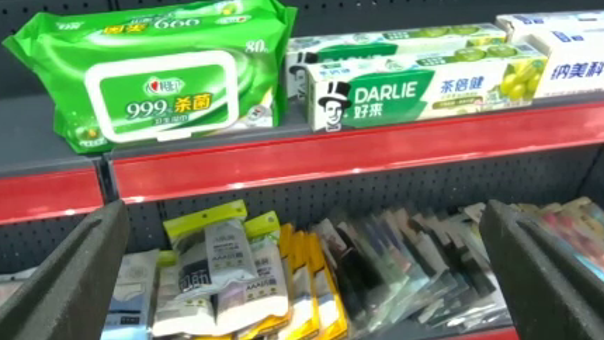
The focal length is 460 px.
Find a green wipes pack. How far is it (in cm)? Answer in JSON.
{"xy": [156, 72], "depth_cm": 37.4}
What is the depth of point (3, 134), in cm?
44.8
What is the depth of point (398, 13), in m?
0.679
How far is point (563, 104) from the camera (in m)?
0.506
